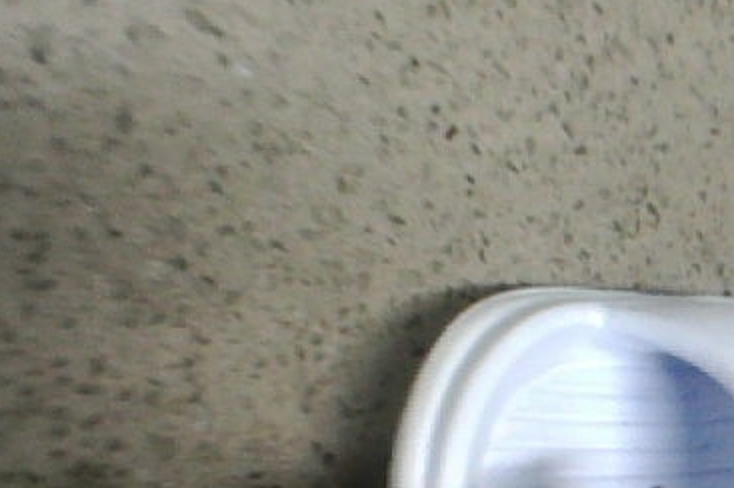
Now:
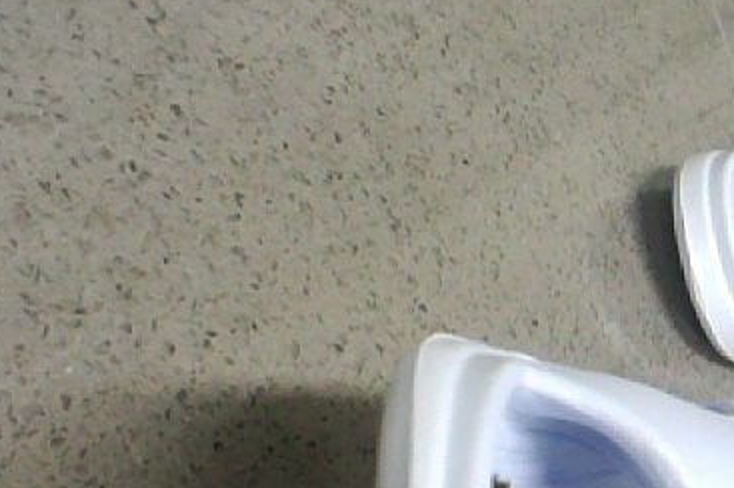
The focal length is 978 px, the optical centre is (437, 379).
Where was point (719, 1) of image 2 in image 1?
out of view
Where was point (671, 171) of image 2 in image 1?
out of view
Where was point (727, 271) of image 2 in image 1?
out of view
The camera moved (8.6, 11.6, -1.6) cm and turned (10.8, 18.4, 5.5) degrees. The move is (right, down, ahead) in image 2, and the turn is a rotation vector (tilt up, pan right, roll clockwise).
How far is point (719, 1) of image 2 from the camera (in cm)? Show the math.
Match in image 1: out of view, so can't triangulate
Depth ≈ 47.5 cm
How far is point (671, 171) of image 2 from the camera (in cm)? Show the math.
Match in image 1: out of view, so can't triangulate
Depth ≈ 38.1 cm
